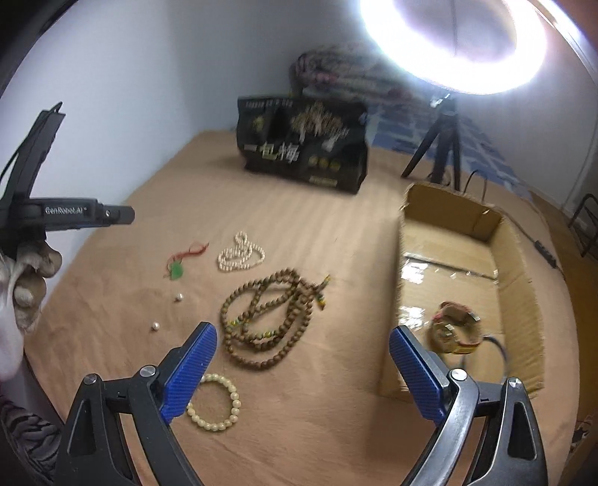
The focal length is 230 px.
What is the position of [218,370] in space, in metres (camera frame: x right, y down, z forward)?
(-0.081, 0.109, 0.197)

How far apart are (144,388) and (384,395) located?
0.188 meters

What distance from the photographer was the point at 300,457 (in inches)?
5.65

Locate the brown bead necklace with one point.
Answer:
(267,318)

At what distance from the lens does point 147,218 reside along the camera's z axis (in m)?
0.348

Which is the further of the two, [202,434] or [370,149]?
[370,149]

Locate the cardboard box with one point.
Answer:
(520, 269)

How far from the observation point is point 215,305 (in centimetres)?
24.3

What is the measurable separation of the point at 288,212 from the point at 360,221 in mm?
106

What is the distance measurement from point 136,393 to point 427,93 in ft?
3.933

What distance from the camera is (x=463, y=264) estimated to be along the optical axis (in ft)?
0.830

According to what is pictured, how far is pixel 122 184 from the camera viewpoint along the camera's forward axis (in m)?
0.395

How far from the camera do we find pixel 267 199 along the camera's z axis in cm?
36.0

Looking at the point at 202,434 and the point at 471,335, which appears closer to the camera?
the point at 202,434

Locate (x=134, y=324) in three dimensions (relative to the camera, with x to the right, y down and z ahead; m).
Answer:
(-0.211, 0.083, 0.226)

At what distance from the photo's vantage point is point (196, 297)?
25.1cm

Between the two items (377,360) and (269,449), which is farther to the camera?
(377,360)

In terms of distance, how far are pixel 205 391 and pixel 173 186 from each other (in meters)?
0.397

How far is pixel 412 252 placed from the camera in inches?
10.58
